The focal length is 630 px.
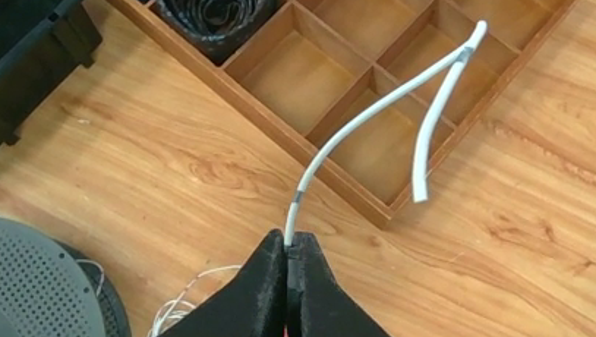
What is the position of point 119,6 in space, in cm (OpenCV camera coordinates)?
(-15.2, -13.8, 54.2)

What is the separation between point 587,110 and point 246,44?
0.964ft

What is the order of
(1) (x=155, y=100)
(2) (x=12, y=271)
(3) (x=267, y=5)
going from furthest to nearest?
(1) (x=155, y=100)
(3) (x=267, y=5)
(2) (x=12, y=271)

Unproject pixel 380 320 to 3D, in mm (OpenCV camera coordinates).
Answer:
(63, 116, 483)

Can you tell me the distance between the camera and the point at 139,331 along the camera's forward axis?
48.1 cm

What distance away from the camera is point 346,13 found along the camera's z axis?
55.4 cm

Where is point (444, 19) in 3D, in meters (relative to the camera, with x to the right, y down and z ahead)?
(0.124, -0.126, 0.529)

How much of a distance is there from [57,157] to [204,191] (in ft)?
0.410

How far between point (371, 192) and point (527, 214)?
0.421ft

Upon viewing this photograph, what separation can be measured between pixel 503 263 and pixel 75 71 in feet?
1.280

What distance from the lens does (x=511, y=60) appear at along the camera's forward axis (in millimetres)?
509

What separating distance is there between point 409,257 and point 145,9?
11.34 inches

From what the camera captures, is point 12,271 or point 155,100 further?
point 155,100

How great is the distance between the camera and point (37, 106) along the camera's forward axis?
536mm

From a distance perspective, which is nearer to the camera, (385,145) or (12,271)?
(12,271)

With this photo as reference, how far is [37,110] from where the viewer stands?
535 mm

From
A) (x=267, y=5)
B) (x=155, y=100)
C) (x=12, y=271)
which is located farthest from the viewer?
(x=155, y=100)

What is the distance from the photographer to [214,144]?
1.722ft

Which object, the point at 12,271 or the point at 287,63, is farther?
the point at 287,63

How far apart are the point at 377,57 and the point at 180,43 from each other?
0.510 ft

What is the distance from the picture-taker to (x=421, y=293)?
487 millimetres

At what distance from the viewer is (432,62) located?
21.29 inches

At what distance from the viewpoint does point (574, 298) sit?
485mm
